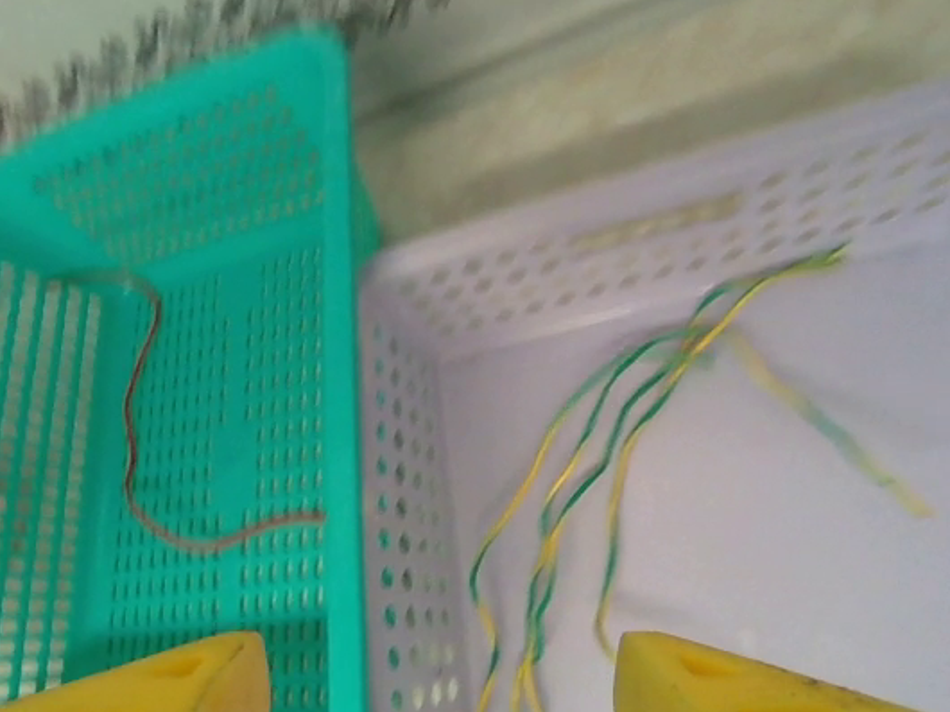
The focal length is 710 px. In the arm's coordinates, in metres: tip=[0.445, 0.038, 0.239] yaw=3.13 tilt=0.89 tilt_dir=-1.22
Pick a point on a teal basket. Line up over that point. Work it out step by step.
Teal basket: pixel (17, 580)
Where the gripper would land: (654, 665)
Error right in the image ~ -0.320 m
Error up in the image ~ 0.042 m
Image right, in the arm's axes = (cos(yaw), sin(yaw)) = (cos(3.13), sin(3.13)) = (-1.000, 0.012)
Image up, in the arm's axes = (-sin(yaw), cos(yaw)) = (-0.012, -1.000)
Move = error right * image right + error up * image up = -0.320 * (-1.000, 0.012) + 0.042 * (-0.012, -1.000) = (0.319, -0.046) m
New position = tip + move = (0.445, 0.038) + (0.319, -0.046) = (0.764, -0.008) m
Distance to move = sqrt(0.319**2 + (-0.046)**2) = 0.322 m
Lined up to begin with (within 0.02 m)? 0.322 >= 0.02, so no
